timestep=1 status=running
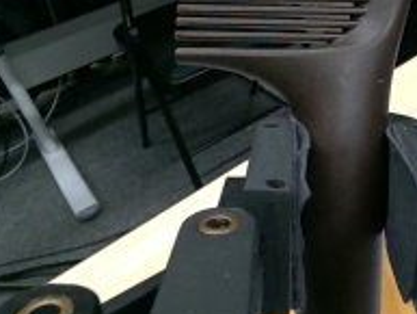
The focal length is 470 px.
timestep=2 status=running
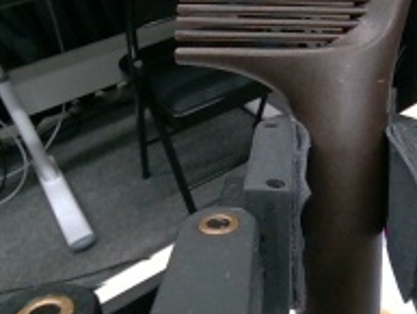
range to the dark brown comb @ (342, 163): 0.10 m.
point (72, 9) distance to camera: 1.73 m.
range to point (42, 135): 1.86 m.
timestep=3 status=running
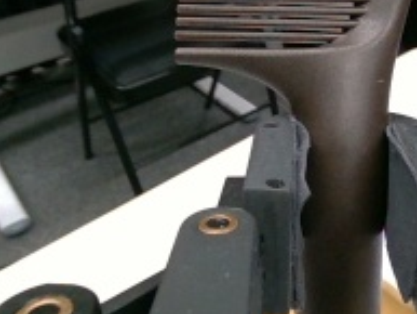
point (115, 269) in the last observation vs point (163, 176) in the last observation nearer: Point (115, 269) in the last observation.
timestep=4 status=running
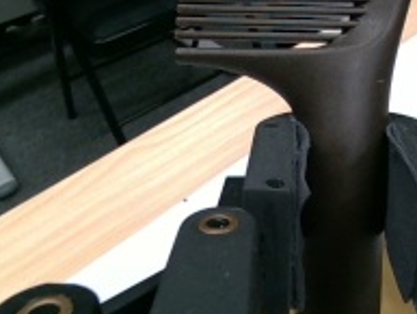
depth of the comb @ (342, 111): 0.09 m.
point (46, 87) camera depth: 1.68 m.
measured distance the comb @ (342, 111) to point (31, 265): 0.26 m.
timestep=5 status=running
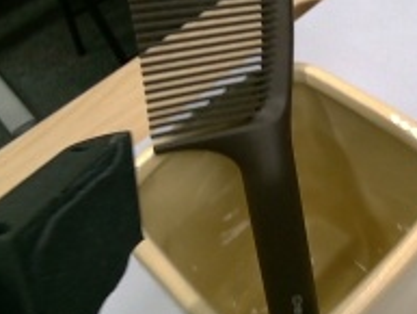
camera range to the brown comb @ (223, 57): 0.13 m.
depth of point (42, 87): 1.47 m.
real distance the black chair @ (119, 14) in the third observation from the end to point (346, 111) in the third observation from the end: 1.31 m.
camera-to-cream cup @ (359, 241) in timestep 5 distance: 0.21 m.
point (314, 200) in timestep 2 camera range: 0.10 m.
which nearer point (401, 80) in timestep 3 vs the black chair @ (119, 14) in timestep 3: Point (401, 80) in timestep 3.
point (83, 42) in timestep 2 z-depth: 1.79 m.
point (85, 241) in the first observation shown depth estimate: 1.37 m.
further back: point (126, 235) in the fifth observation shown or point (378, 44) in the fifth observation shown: Point (378, 44) in the fifth observation shown.
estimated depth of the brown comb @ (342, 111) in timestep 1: 0.09 m.
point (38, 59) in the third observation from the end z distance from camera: 1.58 m.
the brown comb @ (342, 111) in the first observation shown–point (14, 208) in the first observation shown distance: 1.58 m.
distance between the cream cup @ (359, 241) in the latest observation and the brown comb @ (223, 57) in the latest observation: 0.12 m.
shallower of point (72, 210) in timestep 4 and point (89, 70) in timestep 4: Point (72, 210) in timestep 4.
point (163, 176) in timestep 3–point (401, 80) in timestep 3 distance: 0.99 m.
